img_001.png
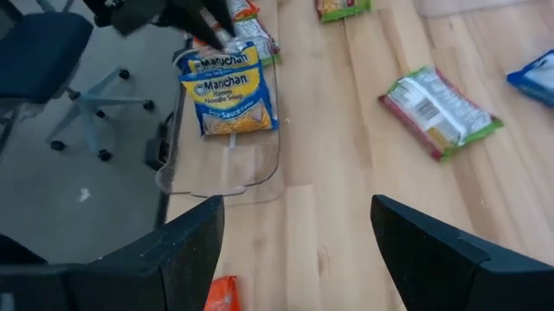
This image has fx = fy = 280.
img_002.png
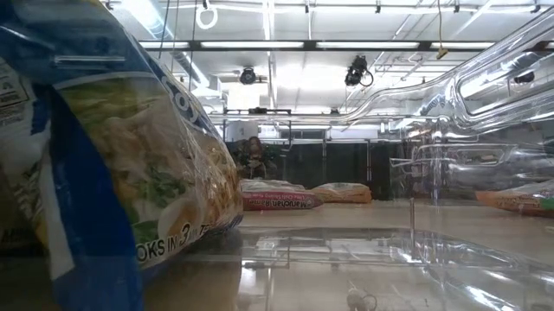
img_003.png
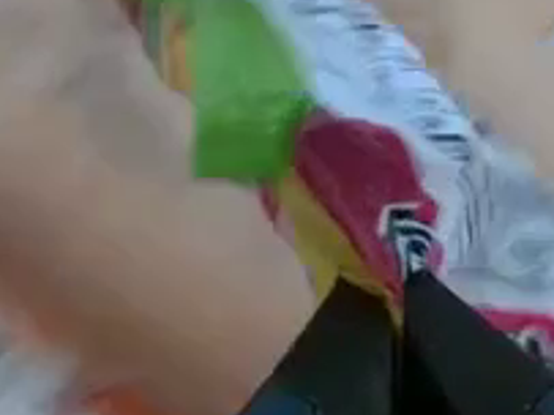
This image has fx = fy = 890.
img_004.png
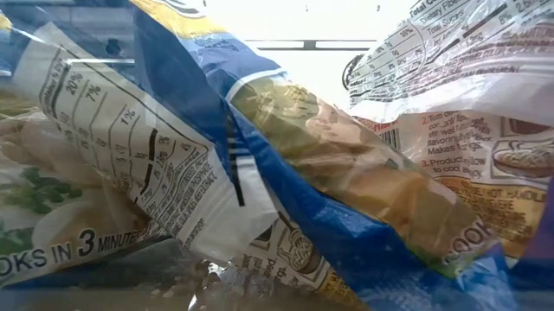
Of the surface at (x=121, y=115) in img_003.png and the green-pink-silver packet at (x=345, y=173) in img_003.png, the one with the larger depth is the surface at (x=121, y=115) in img_003.png.
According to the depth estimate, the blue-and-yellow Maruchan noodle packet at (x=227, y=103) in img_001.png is 45 cm from the camera.
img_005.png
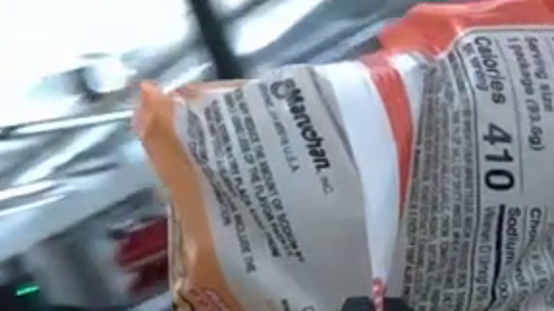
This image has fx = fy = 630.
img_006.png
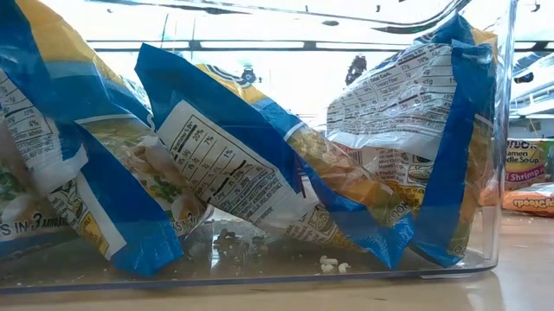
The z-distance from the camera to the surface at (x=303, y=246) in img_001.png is 40 cm.
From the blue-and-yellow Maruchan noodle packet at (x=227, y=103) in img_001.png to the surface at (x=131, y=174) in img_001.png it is 135 cm.
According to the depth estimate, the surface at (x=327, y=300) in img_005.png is 12 cm from the camera.
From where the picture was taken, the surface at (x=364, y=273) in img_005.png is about 11 cm away.
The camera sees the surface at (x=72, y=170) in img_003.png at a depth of 22 cm.
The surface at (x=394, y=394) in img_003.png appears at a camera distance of 8 cm.
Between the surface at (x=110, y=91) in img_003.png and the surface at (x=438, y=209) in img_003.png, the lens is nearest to the surface at (x=438, y=209) in img_003.png.
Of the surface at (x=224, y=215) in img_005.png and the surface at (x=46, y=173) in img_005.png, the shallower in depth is the surface at (x=224, y=215) in img_005.png.
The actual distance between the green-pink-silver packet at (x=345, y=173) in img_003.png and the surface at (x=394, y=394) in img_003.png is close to 4 cm.
